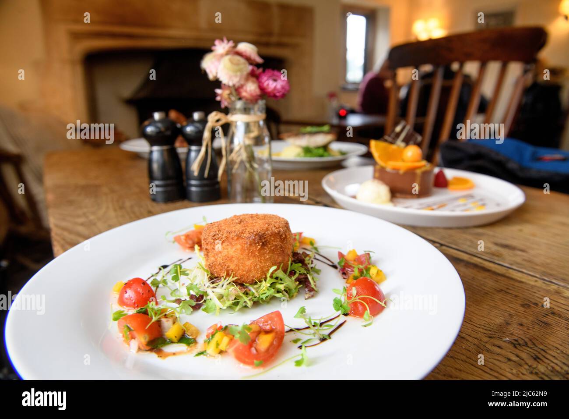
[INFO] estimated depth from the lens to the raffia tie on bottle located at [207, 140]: 60 cm
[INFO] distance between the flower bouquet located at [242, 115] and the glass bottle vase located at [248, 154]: 5 cm
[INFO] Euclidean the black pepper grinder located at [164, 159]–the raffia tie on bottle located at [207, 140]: 6 cm
